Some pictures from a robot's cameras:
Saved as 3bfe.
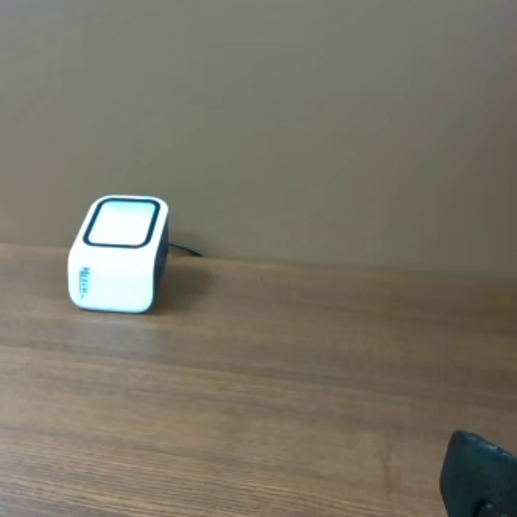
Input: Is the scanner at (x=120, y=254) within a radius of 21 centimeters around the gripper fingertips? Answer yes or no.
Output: no
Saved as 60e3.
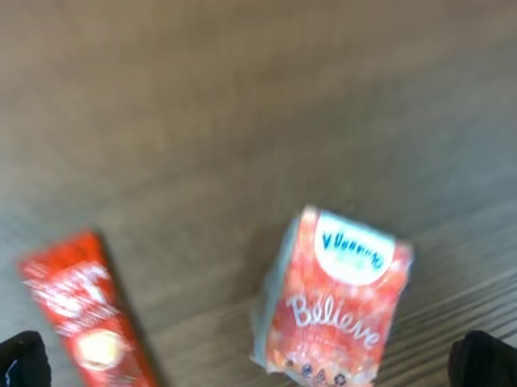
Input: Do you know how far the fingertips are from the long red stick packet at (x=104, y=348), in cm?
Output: ~11.4 centimeters
